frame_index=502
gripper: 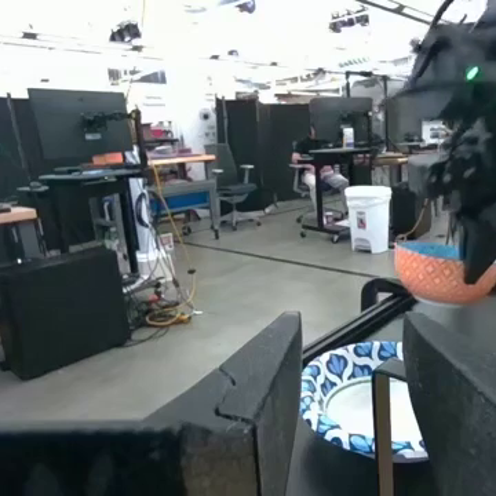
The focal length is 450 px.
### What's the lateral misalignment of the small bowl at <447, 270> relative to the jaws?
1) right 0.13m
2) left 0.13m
1

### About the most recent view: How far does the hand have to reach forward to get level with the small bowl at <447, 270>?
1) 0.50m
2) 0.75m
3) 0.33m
3

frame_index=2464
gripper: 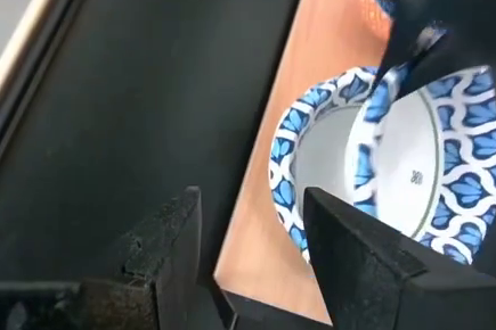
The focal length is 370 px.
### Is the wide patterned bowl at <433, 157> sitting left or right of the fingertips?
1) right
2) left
1

